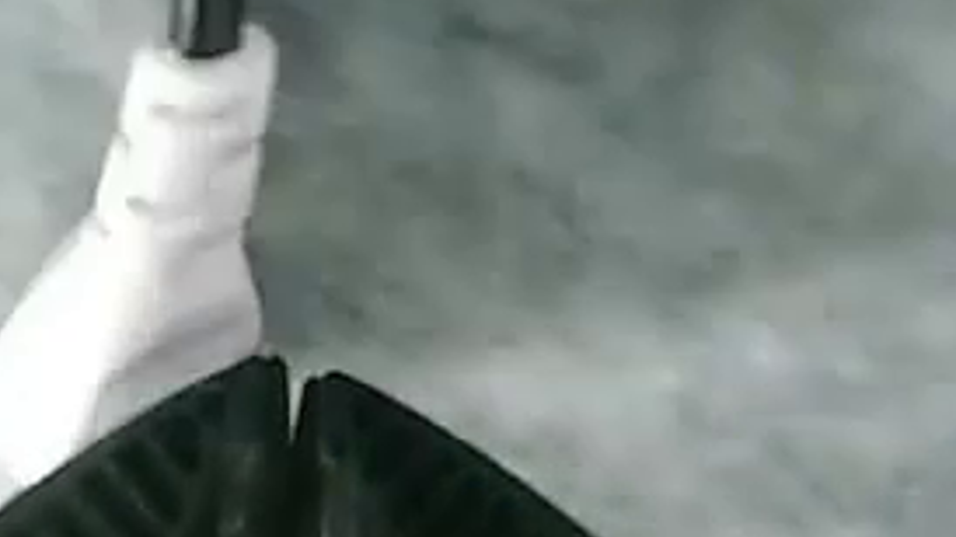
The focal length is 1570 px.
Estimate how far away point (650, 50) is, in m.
0.105
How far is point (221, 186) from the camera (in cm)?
11.3
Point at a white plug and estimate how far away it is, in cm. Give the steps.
Location: (141, 308)
Edge pixels: (64, 244), (254, 348)
Apparent size = sqrt((254 - 64)**2 + (348 - 244)**2) = 217 px
Real size ~ 1.7 cm
Depth = focal length * real size / apparent size = 1570 * 1.7 / 217 = 12.3 cm
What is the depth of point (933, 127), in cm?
10.8
